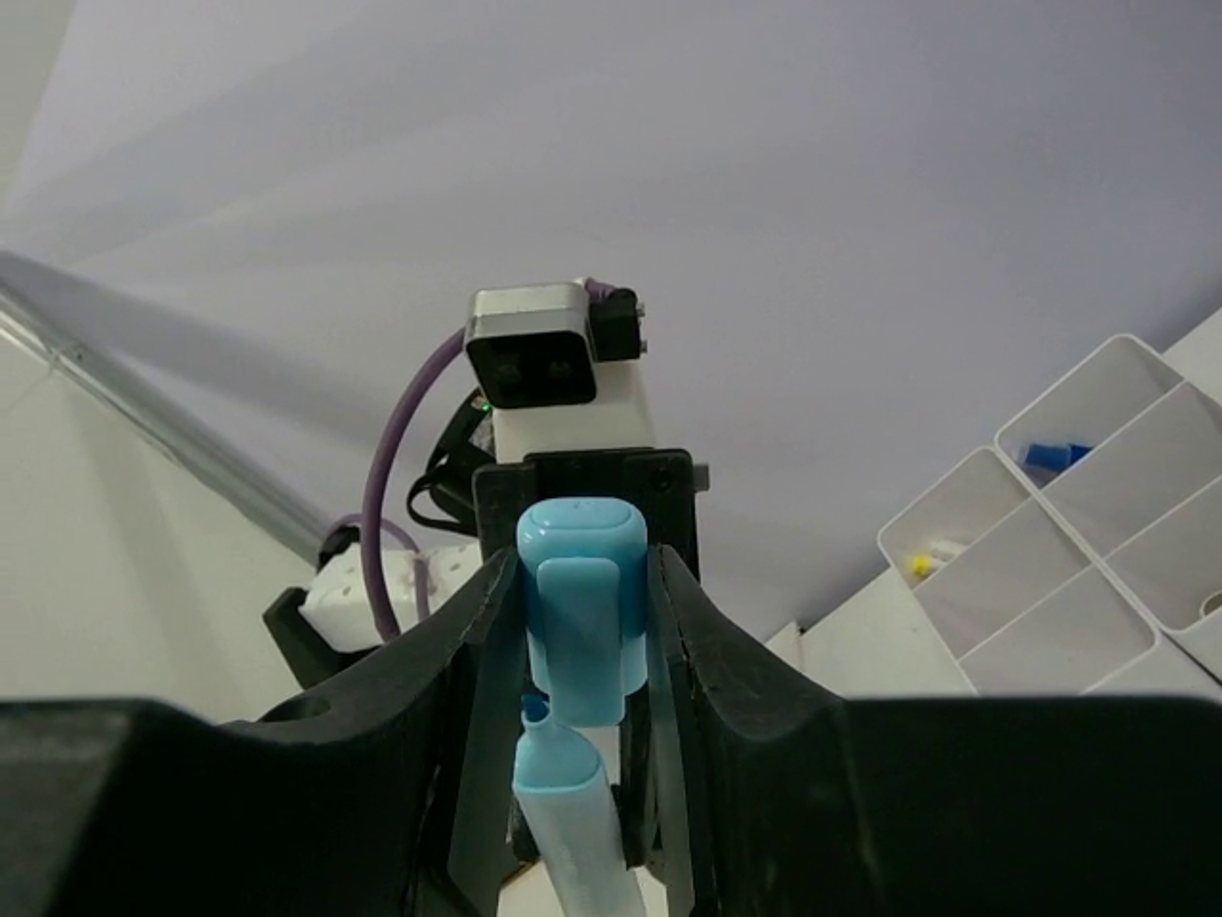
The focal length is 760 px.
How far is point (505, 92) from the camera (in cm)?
63.2
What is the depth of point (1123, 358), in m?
0.440
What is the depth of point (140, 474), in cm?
89.8
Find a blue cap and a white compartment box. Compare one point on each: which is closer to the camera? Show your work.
Blue cap: at (583, 545), depth ≈ 13.1 cm
White compartment box: at (1169, 564), depth ≈ 38.6 cm
Comparison: 13.1 < 38.6
Answer: blue cap
